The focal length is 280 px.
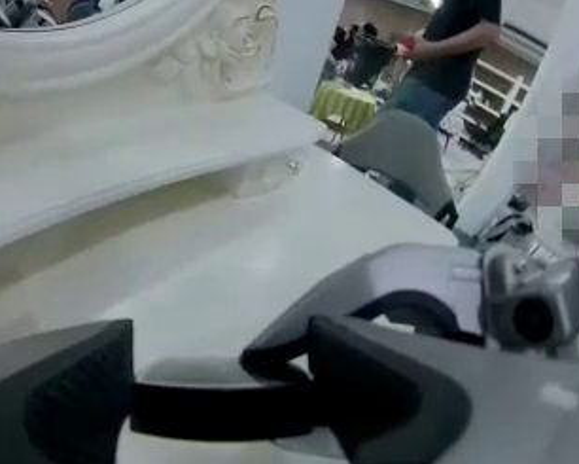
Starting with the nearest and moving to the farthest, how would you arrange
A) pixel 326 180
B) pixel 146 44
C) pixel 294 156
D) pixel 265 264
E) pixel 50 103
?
pixel 50 103
pixel 146 44
pixel 265 264
pixel 294 156
pixel 326 180

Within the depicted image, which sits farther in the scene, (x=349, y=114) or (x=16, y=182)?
(x=349, y=114)

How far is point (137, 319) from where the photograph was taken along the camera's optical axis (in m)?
0.222

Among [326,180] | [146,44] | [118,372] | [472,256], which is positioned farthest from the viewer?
[326,180]

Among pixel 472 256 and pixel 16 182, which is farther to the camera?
pixel 16 182

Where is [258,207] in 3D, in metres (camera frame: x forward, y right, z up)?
(0.387, -0.041, 0.033)

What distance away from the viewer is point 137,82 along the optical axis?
0.248m

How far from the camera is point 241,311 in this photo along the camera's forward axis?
0.883 feet

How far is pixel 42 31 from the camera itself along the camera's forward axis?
140 millimetres

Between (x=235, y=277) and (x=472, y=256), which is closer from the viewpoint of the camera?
(x=472, y=256)

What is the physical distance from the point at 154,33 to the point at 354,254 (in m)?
0.356

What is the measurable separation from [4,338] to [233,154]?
0.897 feet

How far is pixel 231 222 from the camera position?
34.8cm

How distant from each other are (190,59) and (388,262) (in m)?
0.315

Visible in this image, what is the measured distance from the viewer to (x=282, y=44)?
0.449 metres

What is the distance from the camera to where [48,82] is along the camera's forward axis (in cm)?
16.1

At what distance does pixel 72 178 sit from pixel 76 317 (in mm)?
118

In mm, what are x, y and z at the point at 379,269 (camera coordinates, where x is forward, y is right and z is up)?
(133, 41, -17)

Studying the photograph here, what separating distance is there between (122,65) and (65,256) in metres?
0.200

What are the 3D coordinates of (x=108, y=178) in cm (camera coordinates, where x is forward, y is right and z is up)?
(19.6, -14.4, 4.0)

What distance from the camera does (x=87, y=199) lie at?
17.7cm

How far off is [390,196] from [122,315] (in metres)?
0.494

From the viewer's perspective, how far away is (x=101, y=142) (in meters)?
0.223
